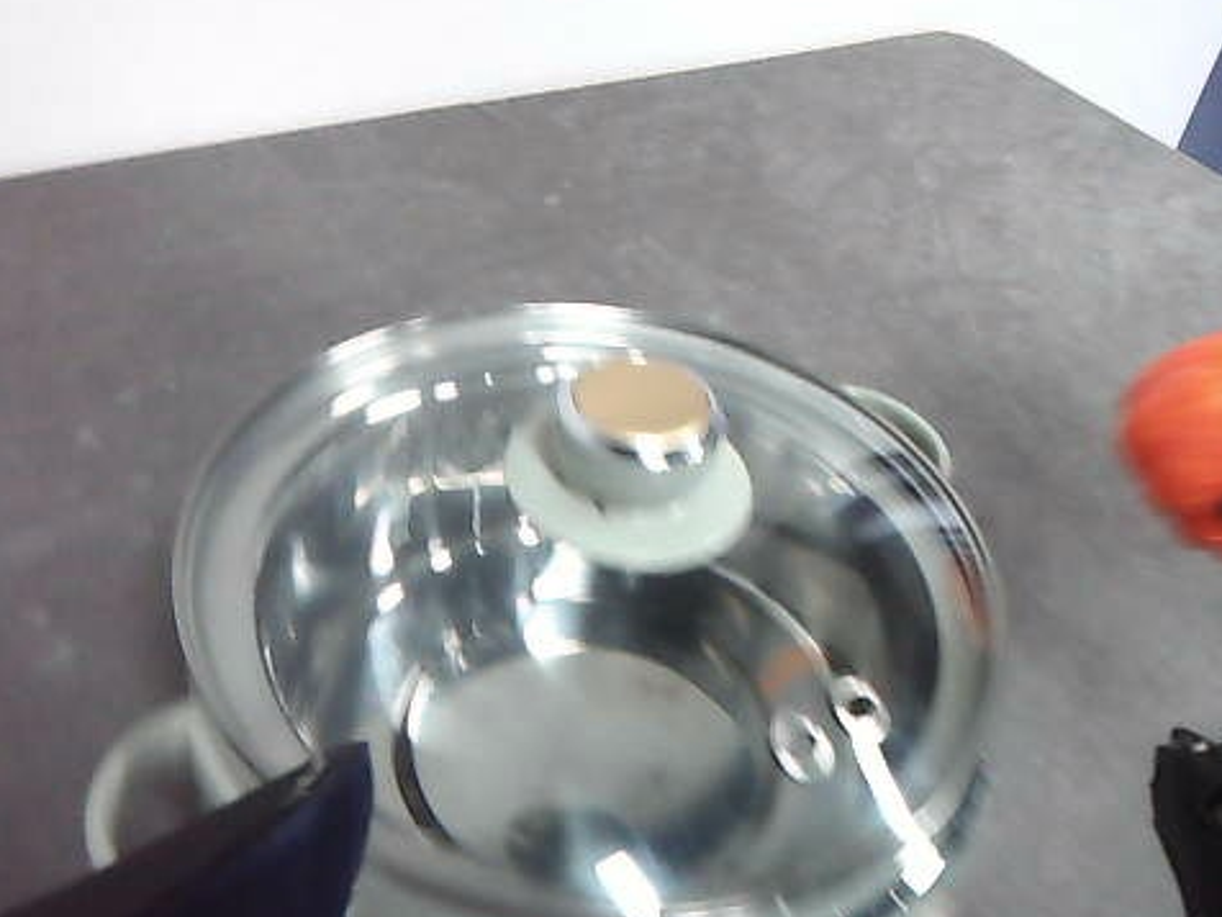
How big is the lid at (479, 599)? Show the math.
Actual size ≈ 23.8 cm
Edges: (175, 554), (988, 675)
Apparent size = √((988 − 175)² + (675 − 554)²) = 822 px
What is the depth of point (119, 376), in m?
0.577
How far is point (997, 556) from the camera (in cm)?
59.5
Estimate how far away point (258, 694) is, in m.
0.300
